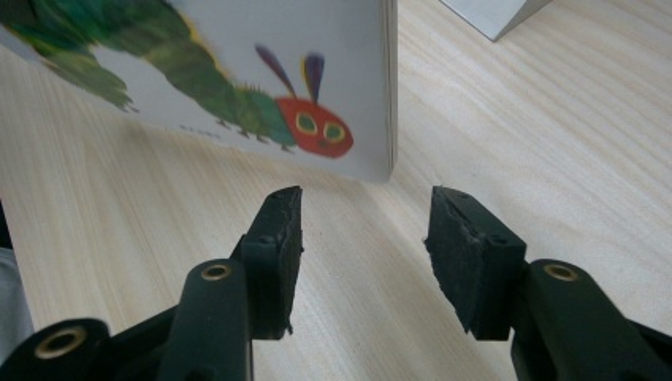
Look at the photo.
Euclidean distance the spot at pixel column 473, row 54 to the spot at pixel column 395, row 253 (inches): 5
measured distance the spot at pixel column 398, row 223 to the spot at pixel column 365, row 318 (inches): 2
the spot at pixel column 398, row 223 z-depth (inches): 7
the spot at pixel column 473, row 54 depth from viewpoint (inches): 8
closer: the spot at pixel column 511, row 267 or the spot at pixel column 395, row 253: spot at pixel column 511, row 267
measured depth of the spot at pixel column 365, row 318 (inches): 6
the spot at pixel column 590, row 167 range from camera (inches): 6
